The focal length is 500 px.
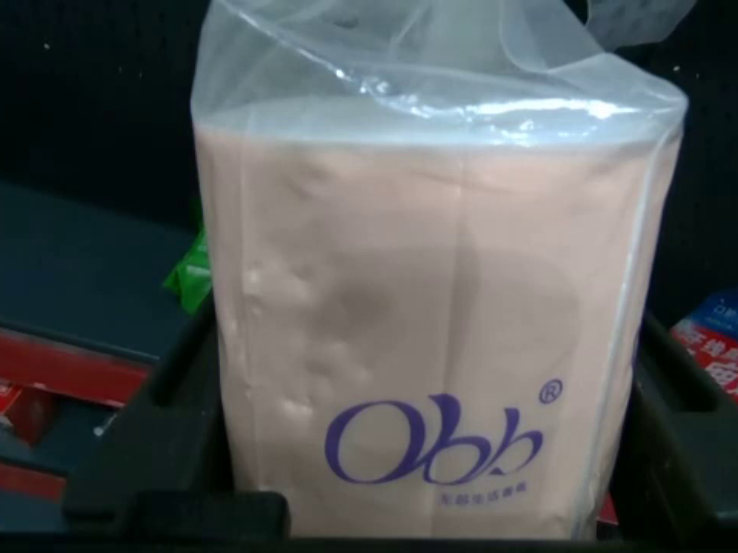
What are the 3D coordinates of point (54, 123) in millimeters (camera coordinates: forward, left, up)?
(434, 272, 132)

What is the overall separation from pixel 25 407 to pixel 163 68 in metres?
0.511

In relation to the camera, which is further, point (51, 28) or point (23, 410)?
point (23, 410)

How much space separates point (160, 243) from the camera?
456 millimetres

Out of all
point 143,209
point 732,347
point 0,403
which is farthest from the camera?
point 0,403

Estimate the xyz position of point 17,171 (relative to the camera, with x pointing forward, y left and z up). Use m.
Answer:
(0.454, 0.318, 0.095)

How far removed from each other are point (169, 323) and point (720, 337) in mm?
419

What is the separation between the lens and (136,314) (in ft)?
1.326

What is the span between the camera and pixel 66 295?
0.400 metres

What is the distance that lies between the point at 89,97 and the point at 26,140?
7.5 cm

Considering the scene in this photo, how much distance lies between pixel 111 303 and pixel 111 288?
15 millimetres

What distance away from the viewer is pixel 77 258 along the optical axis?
0.424 metres

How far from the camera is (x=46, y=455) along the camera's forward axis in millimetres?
700

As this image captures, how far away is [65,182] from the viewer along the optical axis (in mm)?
460

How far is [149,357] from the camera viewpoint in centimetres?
38.3

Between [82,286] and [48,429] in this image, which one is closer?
[82,286]

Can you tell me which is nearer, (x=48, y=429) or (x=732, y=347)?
(x=732, y=347)

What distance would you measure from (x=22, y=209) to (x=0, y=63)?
120 millimetres

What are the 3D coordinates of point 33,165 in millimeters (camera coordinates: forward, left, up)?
(452, 302, 100)

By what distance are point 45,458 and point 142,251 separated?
44.8cm

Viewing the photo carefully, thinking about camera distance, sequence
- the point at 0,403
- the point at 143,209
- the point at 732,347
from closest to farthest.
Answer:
the point at 732,347 → the point at 143,209 → the point at 0,403

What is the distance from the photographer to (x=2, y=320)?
1.230 feet

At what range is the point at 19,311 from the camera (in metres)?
0.382
